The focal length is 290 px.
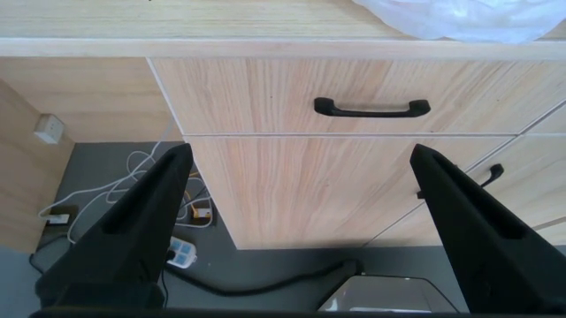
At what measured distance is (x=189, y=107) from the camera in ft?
0.97

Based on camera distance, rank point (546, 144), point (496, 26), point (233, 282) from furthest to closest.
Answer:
point (233, 282) → point (546, 144) → point (496, 26)

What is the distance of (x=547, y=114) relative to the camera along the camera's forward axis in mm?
333

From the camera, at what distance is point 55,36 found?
0.23 meters

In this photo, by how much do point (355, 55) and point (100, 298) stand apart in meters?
0.24

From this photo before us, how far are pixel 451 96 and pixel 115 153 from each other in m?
1.05

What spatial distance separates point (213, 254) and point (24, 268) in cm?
54.2

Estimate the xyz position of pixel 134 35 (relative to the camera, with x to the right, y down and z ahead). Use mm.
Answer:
(-115, -98, 231)

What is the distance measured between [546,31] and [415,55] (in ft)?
0.30

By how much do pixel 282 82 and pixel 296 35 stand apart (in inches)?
1.93

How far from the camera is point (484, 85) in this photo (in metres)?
0.29

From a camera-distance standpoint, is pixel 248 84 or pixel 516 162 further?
pixel 516 162

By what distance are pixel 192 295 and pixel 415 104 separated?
0.83m

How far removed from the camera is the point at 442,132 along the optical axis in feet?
1.18

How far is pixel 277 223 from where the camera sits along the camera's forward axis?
0.67 metres

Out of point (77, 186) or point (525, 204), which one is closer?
point (525, 204)

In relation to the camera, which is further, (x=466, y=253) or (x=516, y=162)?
(x=516, y=162)

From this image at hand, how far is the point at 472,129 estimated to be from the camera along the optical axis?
0.35m

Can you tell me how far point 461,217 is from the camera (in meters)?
0.10

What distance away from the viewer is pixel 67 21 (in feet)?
0.78

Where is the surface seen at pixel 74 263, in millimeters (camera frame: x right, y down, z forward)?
(-49, 25, 70)

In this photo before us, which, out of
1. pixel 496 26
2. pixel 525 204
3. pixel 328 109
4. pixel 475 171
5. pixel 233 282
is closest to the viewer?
pixel 496 26

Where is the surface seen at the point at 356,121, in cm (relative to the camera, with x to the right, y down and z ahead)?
(8.6, -4.5, 33.6)
